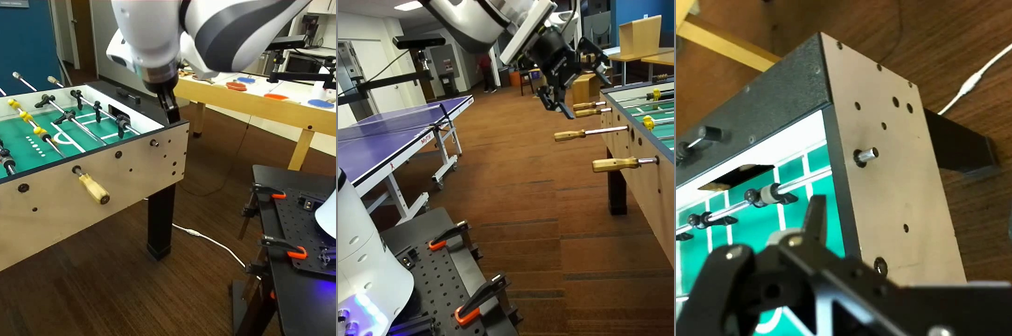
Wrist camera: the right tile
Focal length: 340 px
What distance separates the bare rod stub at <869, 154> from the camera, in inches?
17.9 inches.
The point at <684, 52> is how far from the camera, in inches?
103.6 inches.
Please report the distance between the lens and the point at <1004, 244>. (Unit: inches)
42.5 inches.
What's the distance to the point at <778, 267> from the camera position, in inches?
4.4 inches.
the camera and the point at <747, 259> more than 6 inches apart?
No.
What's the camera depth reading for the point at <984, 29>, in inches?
46.6 inches.
